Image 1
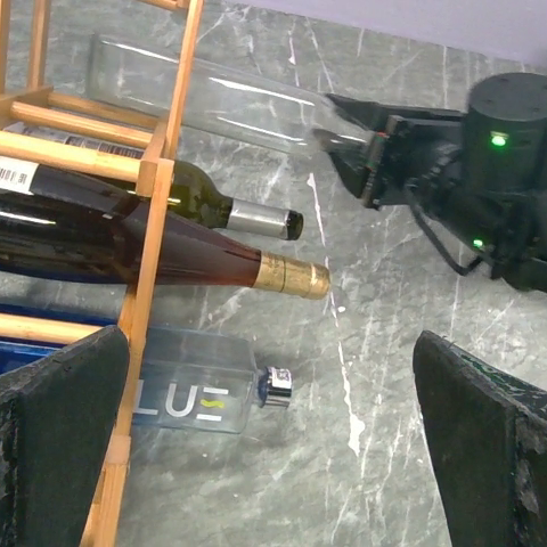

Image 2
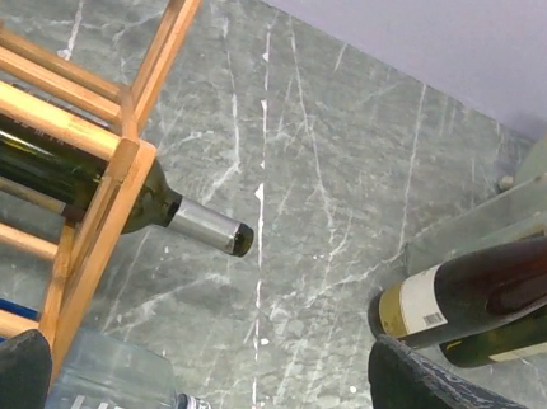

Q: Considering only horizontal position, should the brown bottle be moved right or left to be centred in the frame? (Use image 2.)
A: Left
